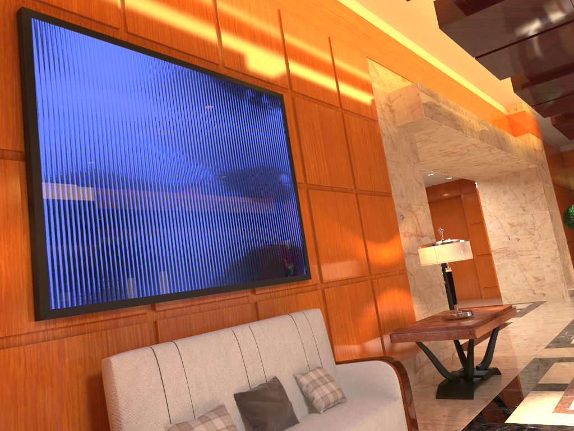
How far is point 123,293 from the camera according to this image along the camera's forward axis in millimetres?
2425

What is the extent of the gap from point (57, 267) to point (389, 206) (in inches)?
141

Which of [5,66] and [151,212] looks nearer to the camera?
[5,66]

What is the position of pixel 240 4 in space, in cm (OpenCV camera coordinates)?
(-36, -147, 384)

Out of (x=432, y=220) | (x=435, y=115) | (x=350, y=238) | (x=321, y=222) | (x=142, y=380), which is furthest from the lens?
(x=432, y=220)

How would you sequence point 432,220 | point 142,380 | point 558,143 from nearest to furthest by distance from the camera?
point 142,380
point 432,220
point 558,143

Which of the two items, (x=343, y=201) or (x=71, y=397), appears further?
(x=343, y=201)

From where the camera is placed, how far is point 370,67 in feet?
18.5

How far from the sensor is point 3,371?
1.99 meters

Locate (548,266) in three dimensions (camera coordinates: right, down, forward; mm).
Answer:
(5423, 1476, 10301)

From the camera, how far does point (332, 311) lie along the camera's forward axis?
12.8 feet

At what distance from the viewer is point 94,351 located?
2.30 meters

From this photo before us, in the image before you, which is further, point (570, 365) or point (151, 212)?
point (570, 365)

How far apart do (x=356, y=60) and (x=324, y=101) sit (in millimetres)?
1019

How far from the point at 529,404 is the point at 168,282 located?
2.82 m

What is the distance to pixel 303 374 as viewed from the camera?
9.40 feet

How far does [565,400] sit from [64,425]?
11.0 ft

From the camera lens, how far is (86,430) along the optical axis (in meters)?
2.19

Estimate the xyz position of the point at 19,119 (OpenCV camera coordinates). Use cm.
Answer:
(-122, -35, 227)

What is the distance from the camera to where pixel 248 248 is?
10.5 feet

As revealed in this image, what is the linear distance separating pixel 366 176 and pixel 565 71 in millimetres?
3760

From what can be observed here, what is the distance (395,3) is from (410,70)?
100 centimetres

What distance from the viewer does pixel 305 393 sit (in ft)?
9.33
